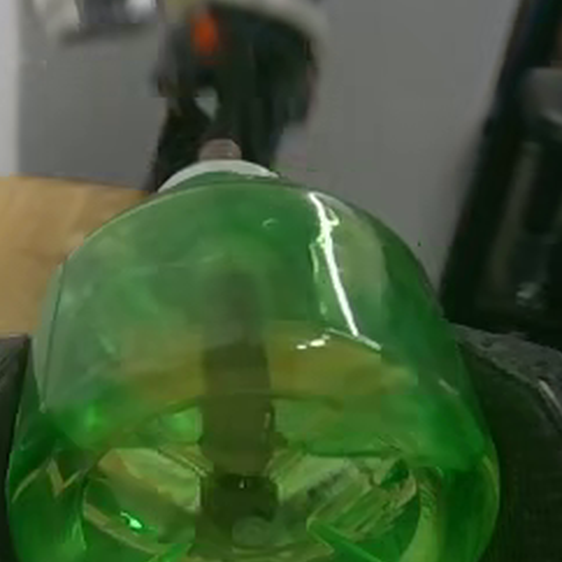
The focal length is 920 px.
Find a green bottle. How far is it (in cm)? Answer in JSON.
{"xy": [254, 474], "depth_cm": 7.9}
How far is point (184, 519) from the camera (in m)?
0.083
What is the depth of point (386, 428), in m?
0.074
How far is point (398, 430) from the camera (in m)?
0.074
